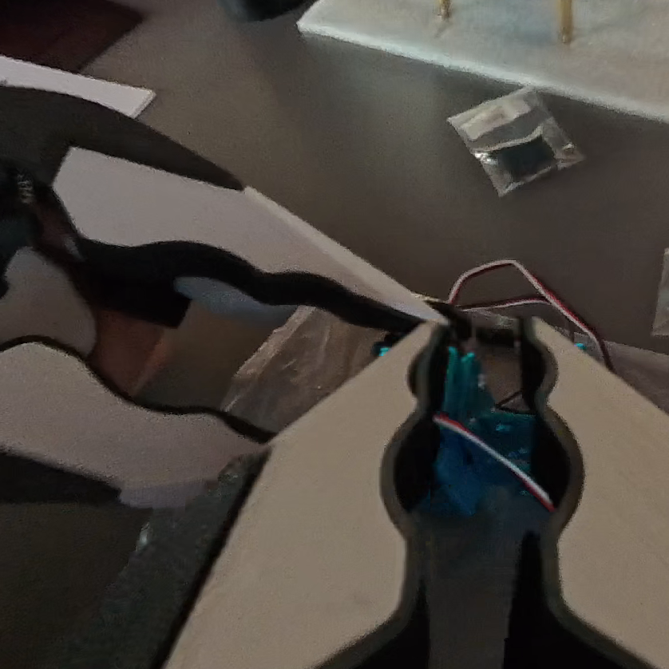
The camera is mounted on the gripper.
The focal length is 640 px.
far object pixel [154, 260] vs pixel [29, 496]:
pixel [154, 260]
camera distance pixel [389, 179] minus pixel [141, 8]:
-15.7 centimeters
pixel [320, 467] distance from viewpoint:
9.3 centimeters
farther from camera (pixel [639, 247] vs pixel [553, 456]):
pixel [639, 247]
